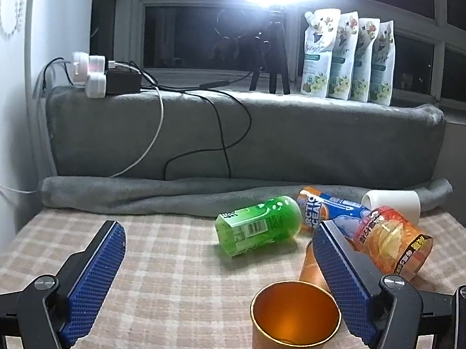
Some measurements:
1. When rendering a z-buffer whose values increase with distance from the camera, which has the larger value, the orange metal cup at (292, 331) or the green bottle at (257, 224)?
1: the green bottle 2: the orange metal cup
1
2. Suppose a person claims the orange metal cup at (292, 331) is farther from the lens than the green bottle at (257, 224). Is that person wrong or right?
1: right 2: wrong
2
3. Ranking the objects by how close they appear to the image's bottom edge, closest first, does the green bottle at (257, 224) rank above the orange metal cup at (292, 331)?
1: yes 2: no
2
